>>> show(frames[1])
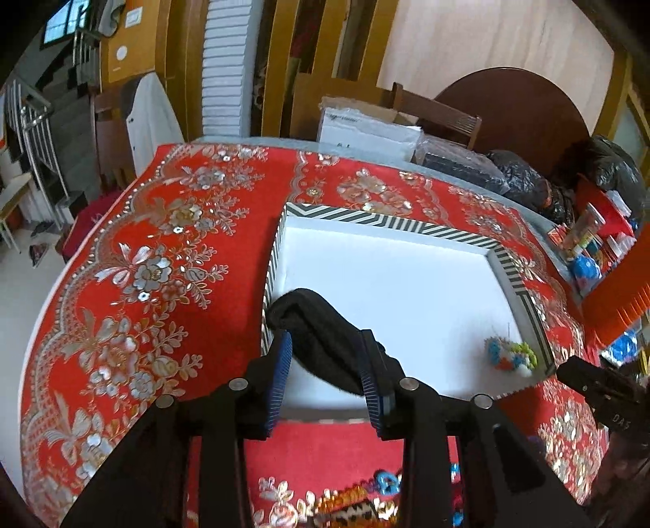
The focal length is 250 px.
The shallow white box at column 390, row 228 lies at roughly 308 mm from the camera.
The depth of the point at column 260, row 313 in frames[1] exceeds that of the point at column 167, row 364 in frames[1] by 52 mm.
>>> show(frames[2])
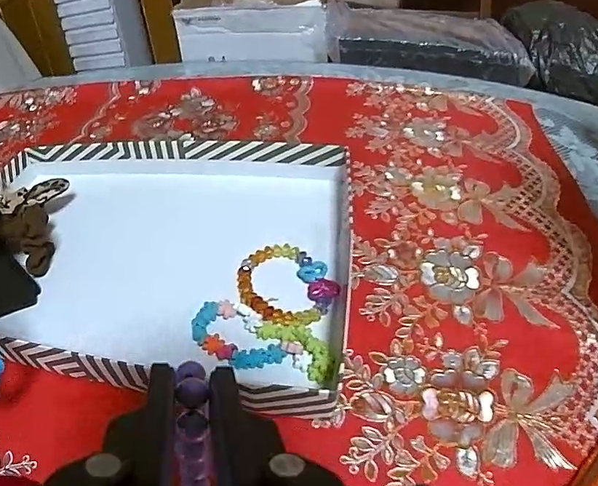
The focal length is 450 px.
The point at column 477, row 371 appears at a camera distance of 260 mm.
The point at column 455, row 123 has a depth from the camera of 486 mm.
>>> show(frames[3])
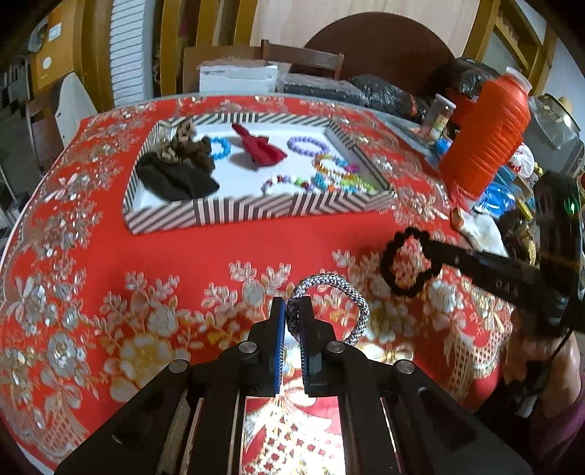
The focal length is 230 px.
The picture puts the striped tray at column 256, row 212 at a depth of 233 mm.
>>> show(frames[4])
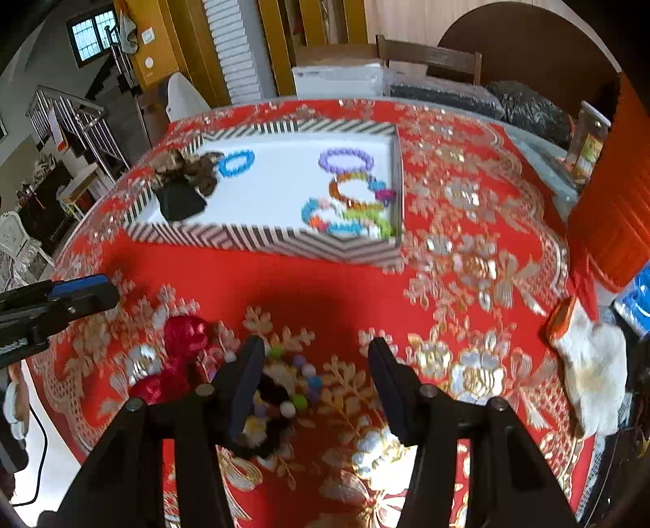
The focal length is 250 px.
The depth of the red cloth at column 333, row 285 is 200 mm.
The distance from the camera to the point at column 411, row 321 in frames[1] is 245 mm.
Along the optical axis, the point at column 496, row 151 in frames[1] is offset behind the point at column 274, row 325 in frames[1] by 483 mm.
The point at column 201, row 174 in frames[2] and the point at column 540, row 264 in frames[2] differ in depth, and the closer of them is the point at column 540, row 264 in frames[2].
